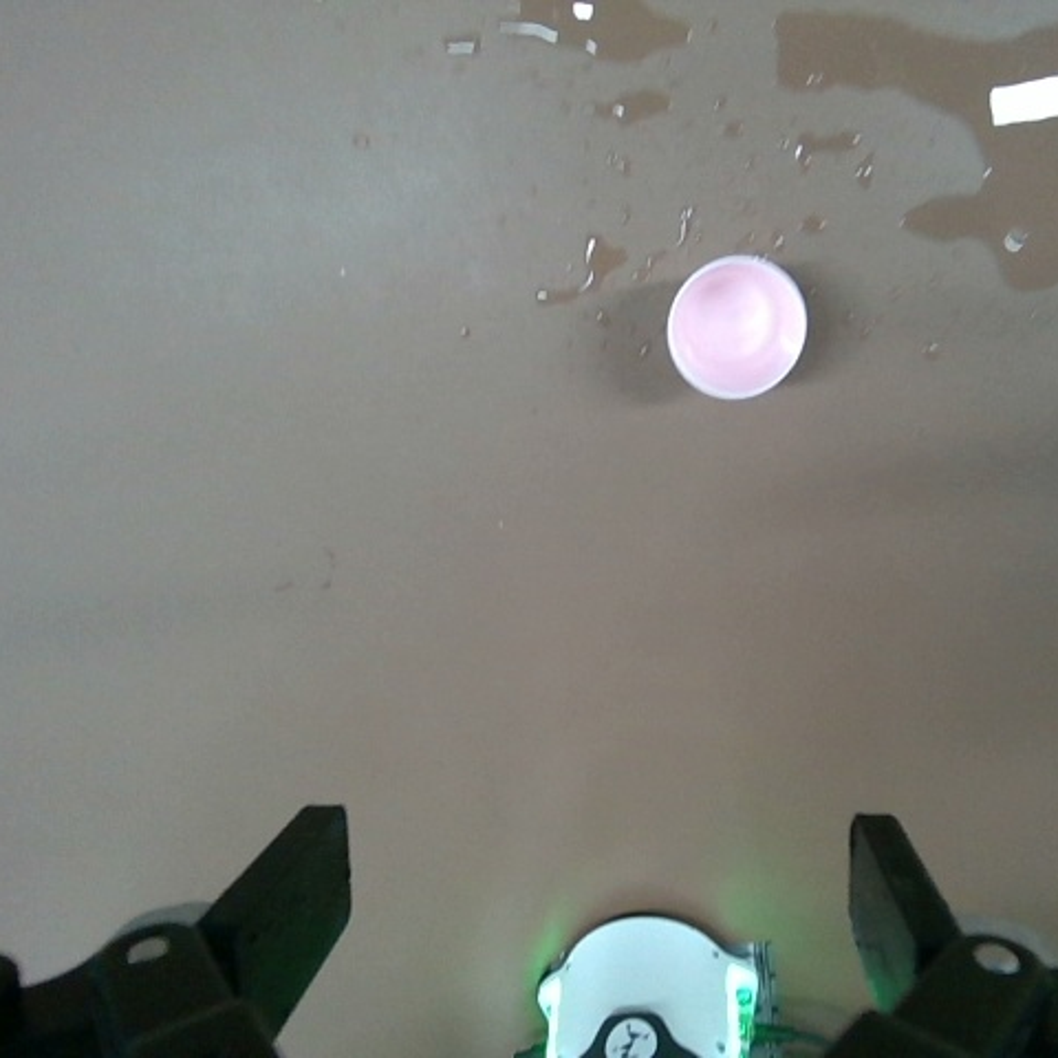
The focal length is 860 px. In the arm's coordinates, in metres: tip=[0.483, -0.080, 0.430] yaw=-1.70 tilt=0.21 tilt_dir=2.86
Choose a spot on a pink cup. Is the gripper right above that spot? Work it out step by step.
Pink cup: at (739, 320)
Going straight down, the gripper lands at: (658, 443)
Offset right in the image ≈ 0.052 m
Offset up in the image ≈ 0.082 m
Image right, in the arm's axes = (cos(yaw), sin(yaw)) = (cos(-1.70), sin(-1.70)) = (-0.129, -0.992)
Image up, in the arm's axes = (-sin(yaw), cos(yaw)) = (0.992, -0.129)
Move = offset right × image right + offset up × image up = 0.052 × (-0.129, -0.992) + 0.082 × (0.992, -0.129) = (0.075, -0.062) m
Target = tip + move = (0.483, -0.080) + (0.075, -0.062) = (0.558, -0.142) m
Length of the move = √(0.075² + (-0.062)²) = 0.097 m
Lined up (within 0.02 m)? 0.097 ≥ 0.02, so no
